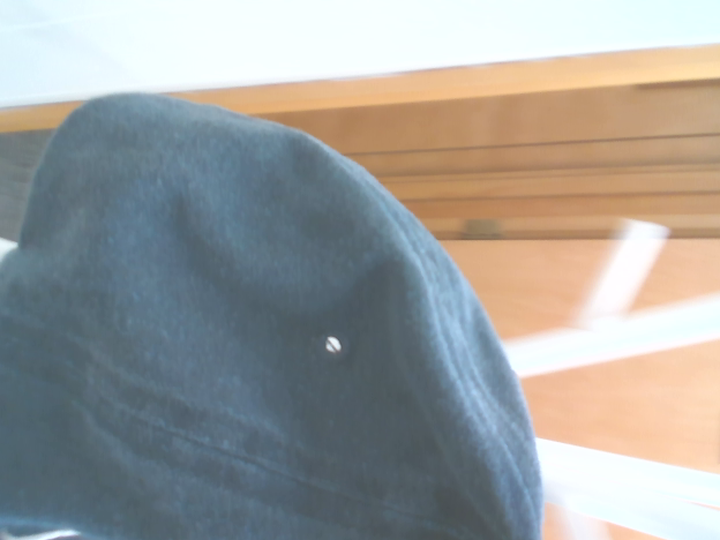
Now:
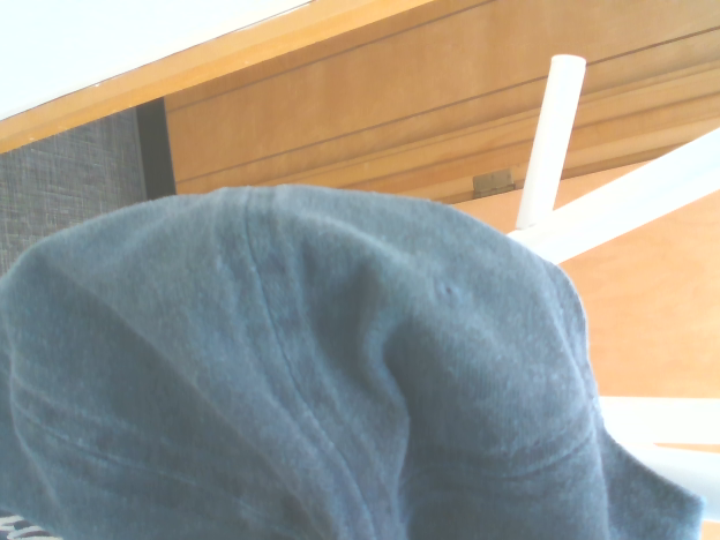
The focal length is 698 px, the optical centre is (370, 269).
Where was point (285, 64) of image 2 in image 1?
hidden
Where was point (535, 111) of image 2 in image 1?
[532, 173]
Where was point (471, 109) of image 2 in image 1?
[474, 157]
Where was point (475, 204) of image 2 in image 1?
[463, 246]
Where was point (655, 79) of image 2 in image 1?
[643, 169]
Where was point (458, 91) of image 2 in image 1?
[466, 138]
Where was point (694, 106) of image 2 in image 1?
[671, 200]
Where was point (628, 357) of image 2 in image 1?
[570, 408]
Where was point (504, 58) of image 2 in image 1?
[513, 118]
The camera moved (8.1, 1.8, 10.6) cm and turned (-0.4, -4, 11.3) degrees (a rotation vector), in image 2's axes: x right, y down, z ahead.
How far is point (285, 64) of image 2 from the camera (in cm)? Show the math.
Same point in image 1: hidden, so can't triangulate
Estimated depth: about 184.3 cm
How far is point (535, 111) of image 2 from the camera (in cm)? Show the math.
Same point in image 1: (532, 173)
Lens distortion: small
Without the rotation = (532, 173) rotated by (0.4, 4, -11.3) degrees = (561, 131)
Parallax in x = 561 - 535 = 26 px
Pixels from centre = 561 - 370 = 191 px
Depth = (focal length * move right - pixels from centre * move ahead) / parallax = (698 * 8.1 - 191 * 10.6) / 26 = (5653.8 - 2024.6) / 26 = 3629.2 / 26 = 139.6 cm
